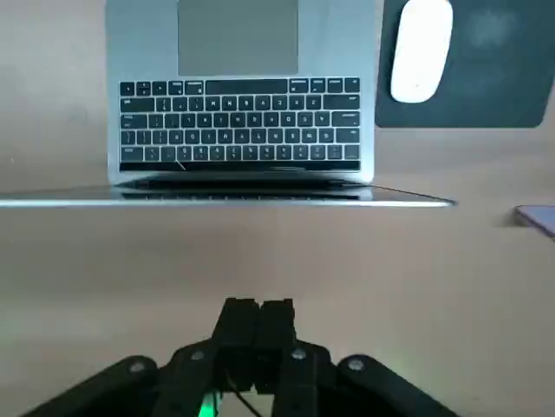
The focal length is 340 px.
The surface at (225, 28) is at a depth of 37.1 cm.
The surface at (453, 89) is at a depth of 41.2 cm.
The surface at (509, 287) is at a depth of 51.4 cm.
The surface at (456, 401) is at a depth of 61.2 cm.
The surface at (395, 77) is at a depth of 39.4 cm.
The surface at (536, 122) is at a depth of 42.1 cm.
